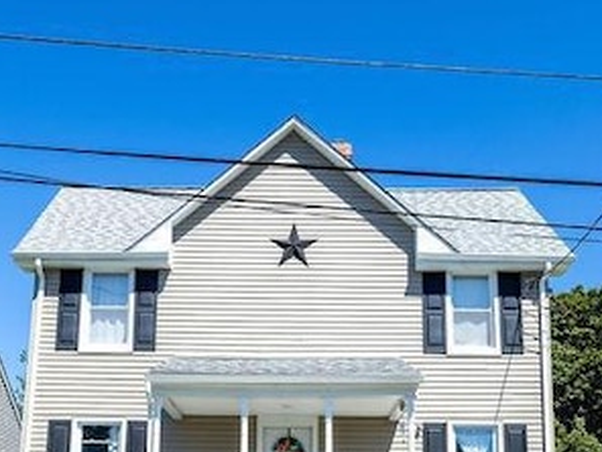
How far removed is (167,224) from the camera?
1803 centimetres

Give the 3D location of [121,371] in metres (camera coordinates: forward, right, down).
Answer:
(17.42, -3.15, 2.55)

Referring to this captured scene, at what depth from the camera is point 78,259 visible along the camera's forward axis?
17.8 m

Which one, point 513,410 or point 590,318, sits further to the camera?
point 590,318

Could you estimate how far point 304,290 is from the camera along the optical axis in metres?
17.9

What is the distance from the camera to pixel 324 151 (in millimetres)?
18457

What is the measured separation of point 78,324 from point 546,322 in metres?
8.31

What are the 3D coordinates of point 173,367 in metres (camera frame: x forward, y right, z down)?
(16.30, -2.08, 2.32)

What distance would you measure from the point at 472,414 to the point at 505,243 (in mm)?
3271

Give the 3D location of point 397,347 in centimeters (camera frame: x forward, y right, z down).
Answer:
(1759, 171, 214)

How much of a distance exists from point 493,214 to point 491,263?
2.33 meters

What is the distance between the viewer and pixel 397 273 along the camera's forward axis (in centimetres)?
1800

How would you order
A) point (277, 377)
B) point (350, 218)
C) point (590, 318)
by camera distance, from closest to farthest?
point (277, 377) < point (350, 218) < point (590, 318)

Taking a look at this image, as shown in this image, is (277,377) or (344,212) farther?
(344,212)

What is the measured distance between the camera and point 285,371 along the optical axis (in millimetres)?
15775

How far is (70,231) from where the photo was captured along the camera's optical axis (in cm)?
1871

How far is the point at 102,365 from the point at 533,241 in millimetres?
8097

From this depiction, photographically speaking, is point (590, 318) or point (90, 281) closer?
point (90, 281)

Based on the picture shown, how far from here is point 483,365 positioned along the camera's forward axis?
57.5 ft

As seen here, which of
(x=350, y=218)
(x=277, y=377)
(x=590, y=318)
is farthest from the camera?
(x=590, y=318)

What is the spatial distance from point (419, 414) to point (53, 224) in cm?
767

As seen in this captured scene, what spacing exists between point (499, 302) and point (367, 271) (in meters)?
2.43

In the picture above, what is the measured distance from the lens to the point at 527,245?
60.0 feet
